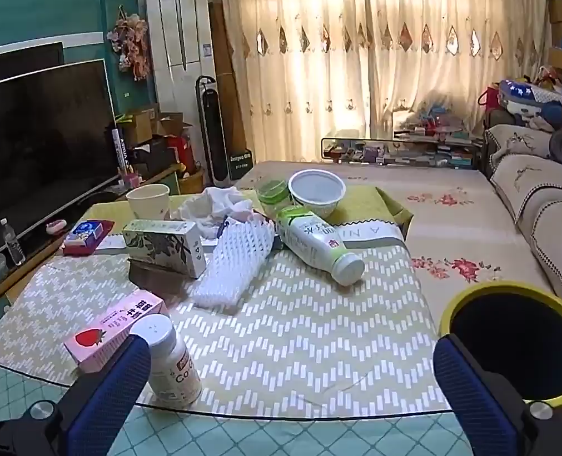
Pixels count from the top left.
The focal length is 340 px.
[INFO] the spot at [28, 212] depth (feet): 5.0
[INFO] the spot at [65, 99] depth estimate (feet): 5.5
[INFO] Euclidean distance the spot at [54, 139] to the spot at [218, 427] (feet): 6.6
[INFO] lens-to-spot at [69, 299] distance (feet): 1.4
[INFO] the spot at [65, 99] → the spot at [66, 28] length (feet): 2.1
